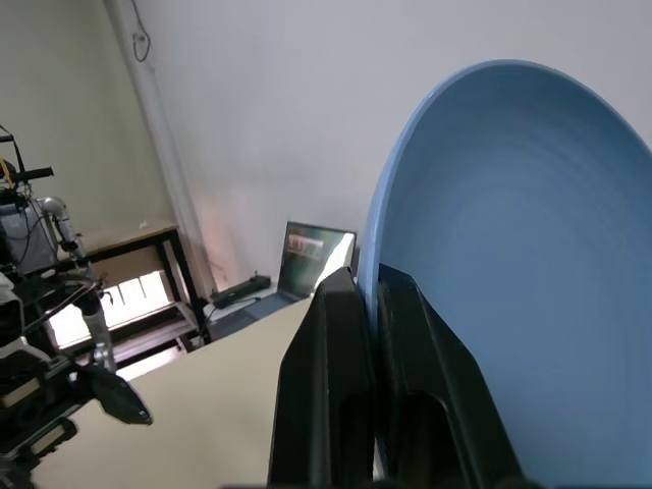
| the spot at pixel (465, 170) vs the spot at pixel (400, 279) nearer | the spot at pixel (400, 279) |
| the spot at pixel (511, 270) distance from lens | 15 cm |
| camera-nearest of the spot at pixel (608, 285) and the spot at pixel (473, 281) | the spot at pixel (473, 281) |
